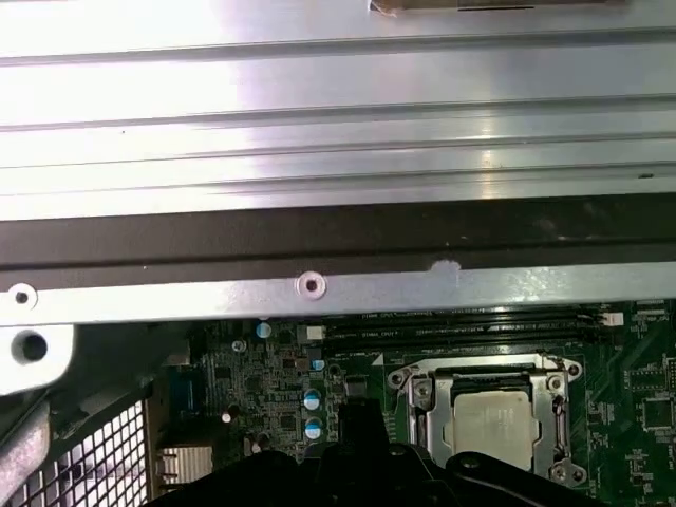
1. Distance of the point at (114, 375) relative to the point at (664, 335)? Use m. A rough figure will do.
0.26
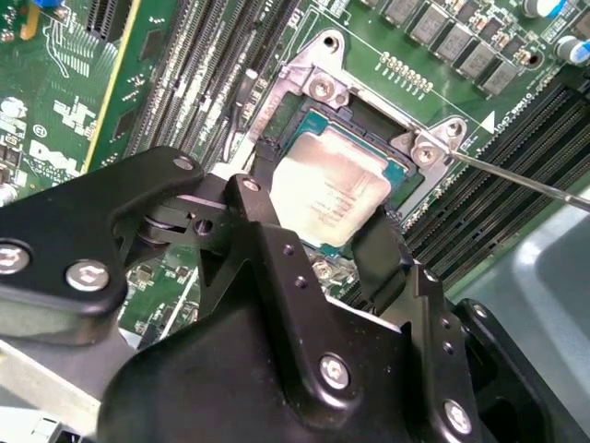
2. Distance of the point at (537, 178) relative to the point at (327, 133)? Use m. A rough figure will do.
0.09
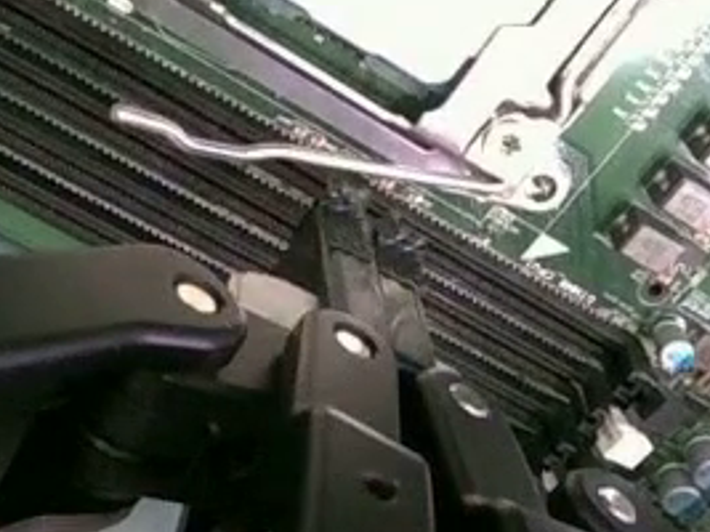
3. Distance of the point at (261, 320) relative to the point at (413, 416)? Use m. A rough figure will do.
0.02
